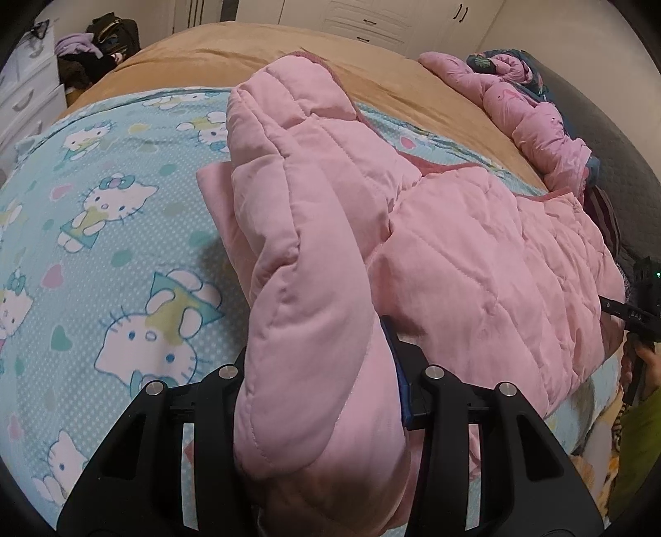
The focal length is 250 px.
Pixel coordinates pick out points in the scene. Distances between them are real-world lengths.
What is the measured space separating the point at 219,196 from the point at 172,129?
9.92 inches

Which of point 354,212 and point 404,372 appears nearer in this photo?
point 404,372

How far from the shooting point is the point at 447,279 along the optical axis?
0.363ft

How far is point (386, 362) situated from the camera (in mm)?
79

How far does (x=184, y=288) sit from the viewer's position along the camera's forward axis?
177 mm

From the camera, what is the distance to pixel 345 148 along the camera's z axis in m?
0.130

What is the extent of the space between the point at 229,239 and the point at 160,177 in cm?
19.2

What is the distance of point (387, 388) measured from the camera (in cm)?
7.1

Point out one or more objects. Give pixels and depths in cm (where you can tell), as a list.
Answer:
- tan bedspread [413, 87]: 70.0 cm
- pale blue cartoon-cat printed sheet [103, 231]
- pink quilted padded jacket [475, 264]: 12.0 cm

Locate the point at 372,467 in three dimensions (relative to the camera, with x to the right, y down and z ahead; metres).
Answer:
(0.013, 0.063, 0.058)

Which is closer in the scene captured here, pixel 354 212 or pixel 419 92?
pixel 354 212

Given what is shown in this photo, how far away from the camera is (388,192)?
0.130m

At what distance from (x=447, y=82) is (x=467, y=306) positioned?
1.509 meters

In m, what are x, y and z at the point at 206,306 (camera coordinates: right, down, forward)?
(-0.094, 0.033, 0.176)

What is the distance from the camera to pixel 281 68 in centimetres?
13.7

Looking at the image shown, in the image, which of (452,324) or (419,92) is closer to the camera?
(452,324)

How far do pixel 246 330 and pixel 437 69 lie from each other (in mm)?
1623

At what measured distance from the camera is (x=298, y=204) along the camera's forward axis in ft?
0.272
